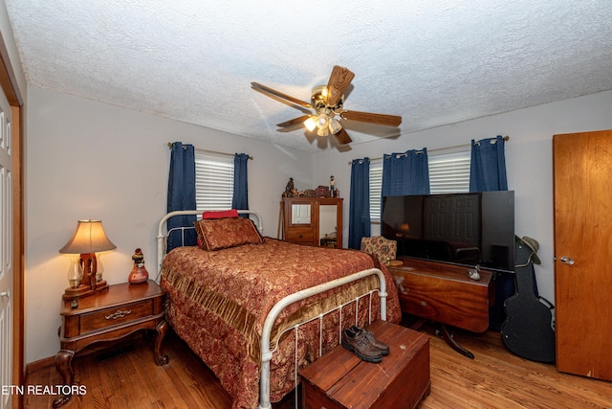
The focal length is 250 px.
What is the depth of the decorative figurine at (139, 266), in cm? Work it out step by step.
Edges: (140, 248), (134, 284)
Physical span ≈ 37.0 cm
Span in the image = sqrt((140 - 134)^2 + (284 - 248)^2) = 36 px
Depth = focal length * physical span / span in the image = 250 * 37.0 / 36 = 256.9 cm
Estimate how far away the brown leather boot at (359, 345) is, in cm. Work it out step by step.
Edges: (342, 332), (381, 361)
Physical span ≈ 31.4 cm
Span in the image = sqrt((381 - 342)^2 + (361 - 332)^2) = 49 px
Depth = focal length * physical span / span in the image = 250 * 31.4 / 49 = 160.2 cm
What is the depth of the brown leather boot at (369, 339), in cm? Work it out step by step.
Edges: (352, 325), (389, 352)
Physical span ≈ 30.9 cm
Span in the image = sqrt((389 - 352)^2 + (352 - 325)^2) = 46 px
Depth = focal length * physical span / span in the image = 250 * 30.9 / 46 = 167.9 cm
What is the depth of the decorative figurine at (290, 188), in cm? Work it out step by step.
Edges: (292, 177), (283, 197)
Physical span ≈ 36.8 cm
Span in the image = sqrt((292 - 283)^2 + (197 - 177)^2) = 22 px
Depth = focal length * physical span / span in the image = 250 * 36.8 / 22 = 418.2 cm
